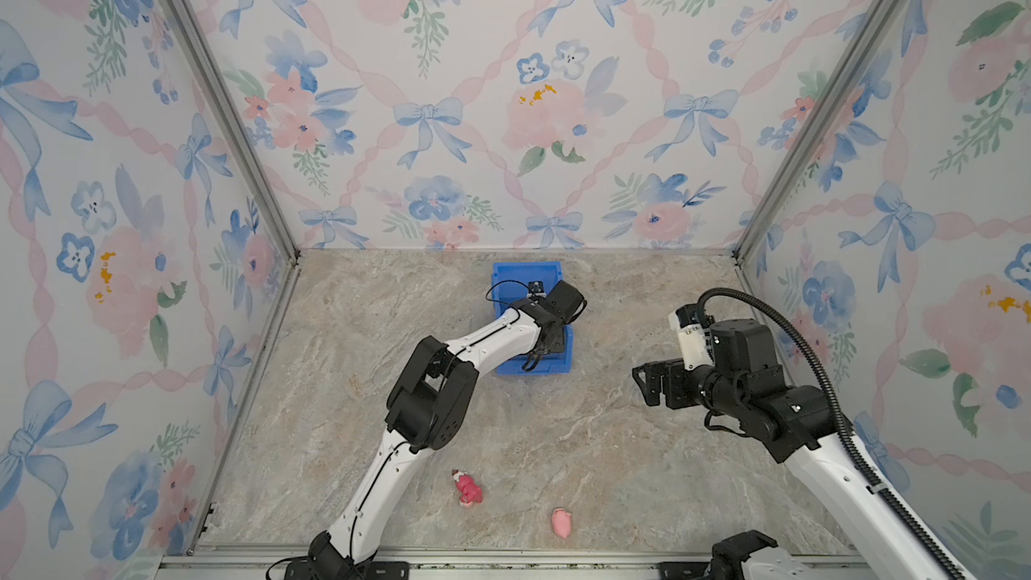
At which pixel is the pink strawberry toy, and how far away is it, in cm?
(469, 493), 81.8 cm
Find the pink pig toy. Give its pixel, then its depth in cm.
(561, 519), 80.8 cm
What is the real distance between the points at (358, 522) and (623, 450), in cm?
50.7
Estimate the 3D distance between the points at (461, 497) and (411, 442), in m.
0.27
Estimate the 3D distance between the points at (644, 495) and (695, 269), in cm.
60.0
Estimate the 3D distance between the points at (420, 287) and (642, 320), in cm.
53.4
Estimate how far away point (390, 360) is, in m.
1.03
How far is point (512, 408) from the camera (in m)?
0.95
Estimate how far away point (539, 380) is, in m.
1.00
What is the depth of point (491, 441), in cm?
91.3
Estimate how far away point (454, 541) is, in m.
0.80
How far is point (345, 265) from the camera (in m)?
1.20
